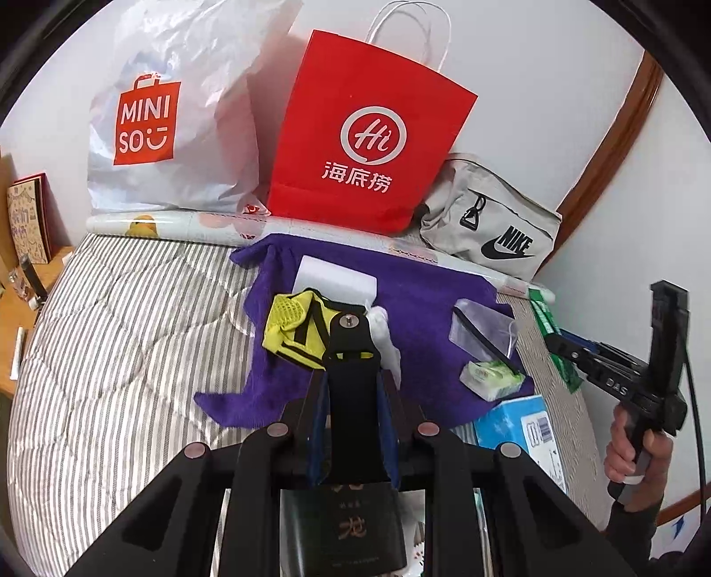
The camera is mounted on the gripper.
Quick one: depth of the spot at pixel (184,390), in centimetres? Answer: 19.9 centimetres
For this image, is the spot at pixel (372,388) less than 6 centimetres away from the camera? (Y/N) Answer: N
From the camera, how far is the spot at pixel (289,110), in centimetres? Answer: 25.6 centimetres
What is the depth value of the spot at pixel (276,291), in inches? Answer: 10.5 inches
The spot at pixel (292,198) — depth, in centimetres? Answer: 36.1 centimetres
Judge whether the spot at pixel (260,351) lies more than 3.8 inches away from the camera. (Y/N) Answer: Y
